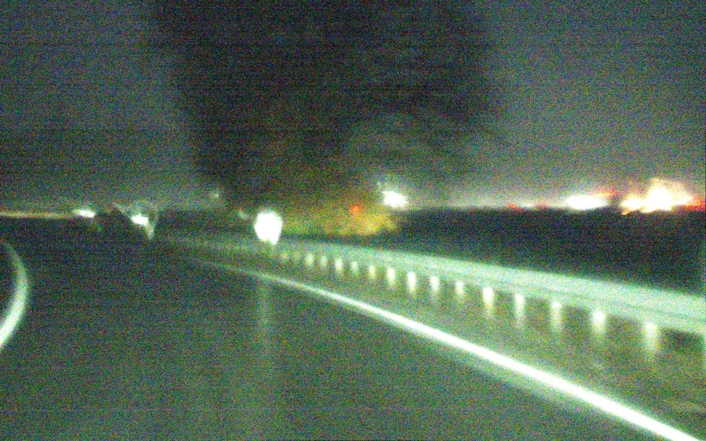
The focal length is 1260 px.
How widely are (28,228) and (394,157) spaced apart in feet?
32.8

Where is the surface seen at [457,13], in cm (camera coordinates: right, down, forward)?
(297, -563, 3516)

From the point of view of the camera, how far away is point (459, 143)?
3233 cm

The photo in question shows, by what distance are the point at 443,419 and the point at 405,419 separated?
0.33 metres

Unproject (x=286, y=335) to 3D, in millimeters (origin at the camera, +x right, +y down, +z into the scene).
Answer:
(-731, 1354, 14395)

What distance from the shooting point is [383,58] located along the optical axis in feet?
119

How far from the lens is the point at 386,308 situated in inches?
712

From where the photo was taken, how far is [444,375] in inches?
435

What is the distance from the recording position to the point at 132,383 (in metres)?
10.8

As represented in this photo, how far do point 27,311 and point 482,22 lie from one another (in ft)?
73.4

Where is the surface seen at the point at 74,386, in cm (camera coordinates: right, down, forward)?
(-231, 142, 1053)

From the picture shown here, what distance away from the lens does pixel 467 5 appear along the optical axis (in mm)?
34994

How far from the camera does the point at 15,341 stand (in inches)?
551

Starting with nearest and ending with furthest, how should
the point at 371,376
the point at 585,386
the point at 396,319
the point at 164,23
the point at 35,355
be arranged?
the point at 585,386, the point at 371,376, the point at 35,355, the point at 396,319, the point at 164,23

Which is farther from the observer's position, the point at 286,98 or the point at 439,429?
the point at 286,98

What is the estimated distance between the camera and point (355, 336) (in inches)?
564

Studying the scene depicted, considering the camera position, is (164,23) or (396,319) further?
(164,23)

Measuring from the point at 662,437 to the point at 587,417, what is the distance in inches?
43.1

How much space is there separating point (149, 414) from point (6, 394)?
5.28ft

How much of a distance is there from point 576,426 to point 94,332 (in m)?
7.93

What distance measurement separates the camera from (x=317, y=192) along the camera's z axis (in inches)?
1366

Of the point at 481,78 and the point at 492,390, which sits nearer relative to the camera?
the point at 492,390

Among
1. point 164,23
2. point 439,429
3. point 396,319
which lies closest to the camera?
point 439,429
